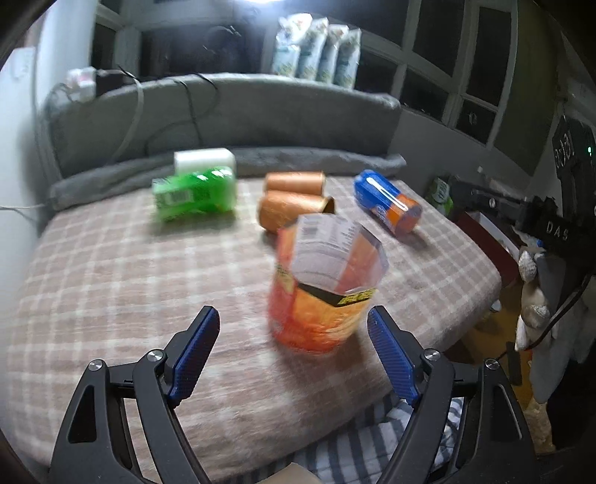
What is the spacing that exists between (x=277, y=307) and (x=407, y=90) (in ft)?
5.703

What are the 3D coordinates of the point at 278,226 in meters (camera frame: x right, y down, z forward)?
(-0.019, -0.026, 0.278)

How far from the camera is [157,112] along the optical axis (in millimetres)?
313

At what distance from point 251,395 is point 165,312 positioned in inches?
4.55

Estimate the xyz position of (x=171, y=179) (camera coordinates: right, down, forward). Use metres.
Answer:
(-0.170, -0.095, 0.278)

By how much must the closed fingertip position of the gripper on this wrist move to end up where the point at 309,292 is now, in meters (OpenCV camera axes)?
(0.010, -0.008, 0.005)

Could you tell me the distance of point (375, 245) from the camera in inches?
5.81

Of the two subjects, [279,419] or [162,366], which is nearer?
[162,366]

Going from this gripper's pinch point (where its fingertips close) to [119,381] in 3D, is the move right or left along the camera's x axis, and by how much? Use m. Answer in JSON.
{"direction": "left", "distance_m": 0.061}

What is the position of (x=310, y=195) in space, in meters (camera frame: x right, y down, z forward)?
(0.021, -0.065, 0.279)

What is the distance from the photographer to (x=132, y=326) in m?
0.175

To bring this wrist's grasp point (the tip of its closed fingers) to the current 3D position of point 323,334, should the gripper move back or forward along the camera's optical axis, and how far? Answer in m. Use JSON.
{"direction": "forward", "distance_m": 0.028}

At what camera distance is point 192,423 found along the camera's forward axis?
12.6cm

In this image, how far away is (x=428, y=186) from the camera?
73.7 cm

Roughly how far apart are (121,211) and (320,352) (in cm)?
36.4

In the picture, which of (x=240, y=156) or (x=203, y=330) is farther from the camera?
(x=240, y=156)

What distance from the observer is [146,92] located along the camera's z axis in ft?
0.910

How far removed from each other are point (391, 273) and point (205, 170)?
0.308m

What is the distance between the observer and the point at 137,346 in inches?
6.38

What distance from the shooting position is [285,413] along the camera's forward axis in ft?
0.485

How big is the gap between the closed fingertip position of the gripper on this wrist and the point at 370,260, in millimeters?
59

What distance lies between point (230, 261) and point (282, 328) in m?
0.124

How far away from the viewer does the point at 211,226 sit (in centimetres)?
30.7

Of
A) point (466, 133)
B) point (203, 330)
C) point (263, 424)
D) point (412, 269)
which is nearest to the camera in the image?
point (203, 330)

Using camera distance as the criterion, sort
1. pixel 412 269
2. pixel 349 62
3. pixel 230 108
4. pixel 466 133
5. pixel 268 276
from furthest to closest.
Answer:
pixel 466 133, pixel 349 62, pixel 230 108, pixel 412 269, pixel 268 276

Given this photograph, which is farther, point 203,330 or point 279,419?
point 279,419

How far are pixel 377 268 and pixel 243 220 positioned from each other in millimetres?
228
